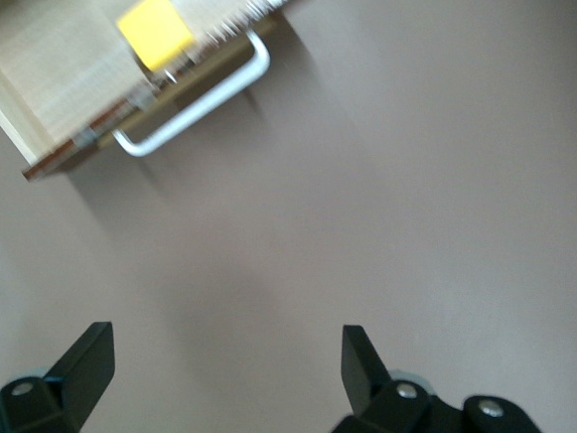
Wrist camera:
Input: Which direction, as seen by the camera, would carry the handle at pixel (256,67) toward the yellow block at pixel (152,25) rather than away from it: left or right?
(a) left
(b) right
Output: (a)
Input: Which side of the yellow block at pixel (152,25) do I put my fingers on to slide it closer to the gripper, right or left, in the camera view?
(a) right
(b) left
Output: (b)
